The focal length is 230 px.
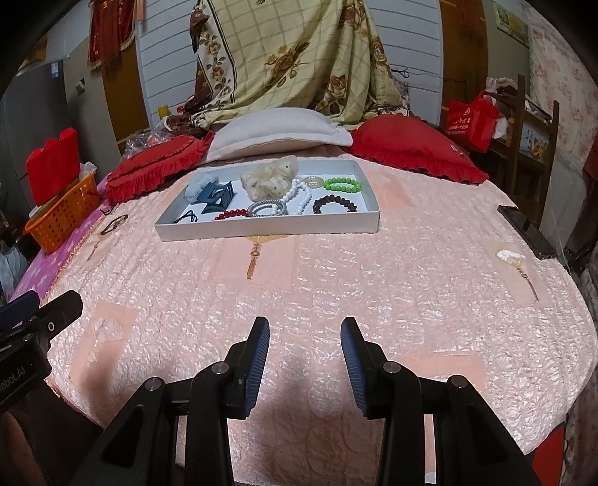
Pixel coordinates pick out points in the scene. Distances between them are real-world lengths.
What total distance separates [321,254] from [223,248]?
0.431ft

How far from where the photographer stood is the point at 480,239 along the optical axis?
27.9 centimetres

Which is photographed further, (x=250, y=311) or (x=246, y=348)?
(x=250, y=311)

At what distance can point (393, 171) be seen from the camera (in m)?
0.456

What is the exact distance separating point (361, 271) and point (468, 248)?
176mm

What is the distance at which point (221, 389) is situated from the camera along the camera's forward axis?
0.222ft

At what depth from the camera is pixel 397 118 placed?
532 mm

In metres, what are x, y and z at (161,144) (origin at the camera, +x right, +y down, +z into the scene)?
(-0.439, -0.382, 0.554)

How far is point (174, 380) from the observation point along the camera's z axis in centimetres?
17.0

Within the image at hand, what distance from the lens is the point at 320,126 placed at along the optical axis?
488 mm

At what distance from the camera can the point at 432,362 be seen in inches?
6.57

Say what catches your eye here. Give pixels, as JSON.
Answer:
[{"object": "dark phone", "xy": [527, 232]}]

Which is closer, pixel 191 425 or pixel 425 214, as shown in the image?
pixel 191 425

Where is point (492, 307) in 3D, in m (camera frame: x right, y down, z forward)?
(0.220, 0.048, 0.194)

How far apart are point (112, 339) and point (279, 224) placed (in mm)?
262

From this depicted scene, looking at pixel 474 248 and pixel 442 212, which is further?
pixel 442 212

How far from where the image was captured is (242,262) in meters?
0.276

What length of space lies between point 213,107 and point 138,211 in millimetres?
824
